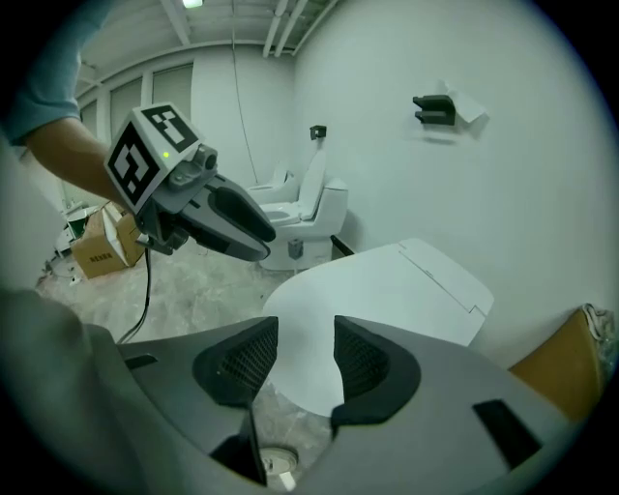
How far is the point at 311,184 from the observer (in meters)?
0.90

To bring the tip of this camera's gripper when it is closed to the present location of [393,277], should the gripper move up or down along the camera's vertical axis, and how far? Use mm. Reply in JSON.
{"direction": "down", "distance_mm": 40}

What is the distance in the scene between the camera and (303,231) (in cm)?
88.6

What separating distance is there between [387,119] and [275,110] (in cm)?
184.5

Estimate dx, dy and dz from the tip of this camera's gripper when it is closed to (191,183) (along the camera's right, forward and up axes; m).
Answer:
(-0.106, 0.008, 0.114)

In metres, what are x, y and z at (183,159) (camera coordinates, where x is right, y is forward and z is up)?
(-0.117, 0.101, 0.082)

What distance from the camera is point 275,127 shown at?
175.2 cm

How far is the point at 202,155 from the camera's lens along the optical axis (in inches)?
4.49

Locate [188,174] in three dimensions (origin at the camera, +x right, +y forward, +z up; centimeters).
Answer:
(-11.2, 10.7, 6.7)

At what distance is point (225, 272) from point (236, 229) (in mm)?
1014

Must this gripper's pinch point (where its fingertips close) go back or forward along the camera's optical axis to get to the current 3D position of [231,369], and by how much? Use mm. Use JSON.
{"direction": "back", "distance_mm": 55}

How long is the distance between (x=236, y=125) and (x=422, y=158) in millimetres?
2248

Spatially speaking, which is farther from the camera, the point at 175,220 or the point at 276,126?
the point at 276,126

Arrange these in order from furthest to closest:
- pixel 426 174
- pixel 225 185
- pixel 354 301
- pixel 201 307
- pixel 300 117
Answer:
pixel 300 117, pixel 201 307, pixel 426 174, pixel 354 301, pixel 225 185

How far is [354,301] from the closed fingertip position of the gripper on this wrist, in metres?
0.26

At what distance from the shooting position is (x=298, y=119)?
1598 mm

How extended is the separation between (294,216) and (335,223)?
10.31 inches

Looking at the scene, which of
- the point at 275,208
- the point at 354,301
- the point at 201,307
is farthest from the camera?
the point at 275,208

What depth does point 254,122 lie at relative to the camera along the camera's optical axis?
1636 mm

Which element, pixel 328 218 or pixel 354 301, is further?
pixel 328 218

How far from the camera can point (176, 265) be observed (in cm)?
96.8

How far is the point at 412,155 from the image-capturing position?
55.9 cm

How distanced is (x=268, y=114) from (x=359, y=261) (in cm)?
237.8

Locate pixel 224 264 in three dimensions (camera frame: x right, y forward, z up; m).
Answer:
(-0.644, 1.051, -0.146)

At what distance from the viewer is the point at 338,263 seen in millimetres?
428

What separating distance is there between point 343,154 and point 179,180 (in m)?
1.22
